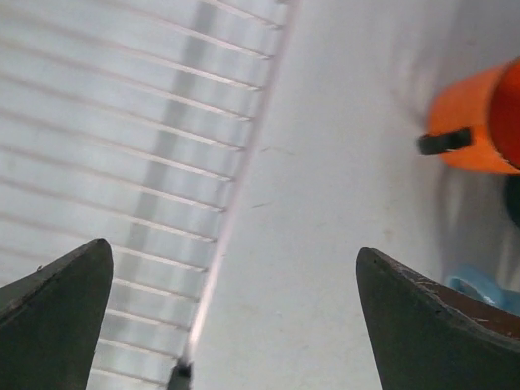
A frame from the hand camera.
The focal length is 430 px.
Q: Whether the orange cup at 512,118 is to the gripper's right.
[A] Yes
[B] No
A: A
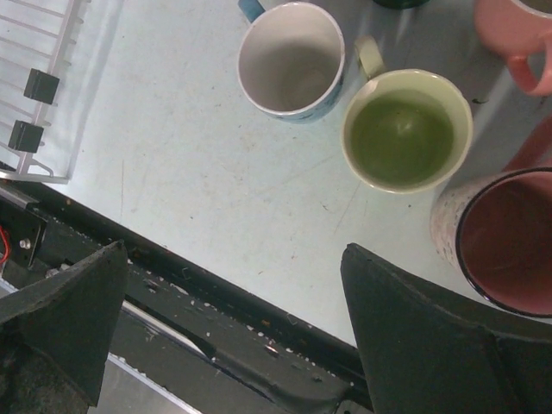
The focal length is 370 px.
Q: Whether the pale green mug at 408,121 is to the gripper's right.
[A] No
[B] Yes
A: B
